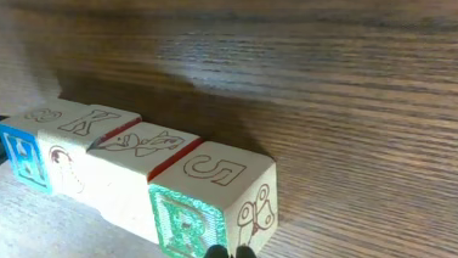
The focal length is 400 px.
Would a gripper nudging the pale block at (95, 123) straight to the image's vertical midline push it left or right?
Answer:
right
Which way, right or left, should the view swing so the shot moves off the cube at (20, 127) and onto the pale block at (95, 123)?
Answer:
right
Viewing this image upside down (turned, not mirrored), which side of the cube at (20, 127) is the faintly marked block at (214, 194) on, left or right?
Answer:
left
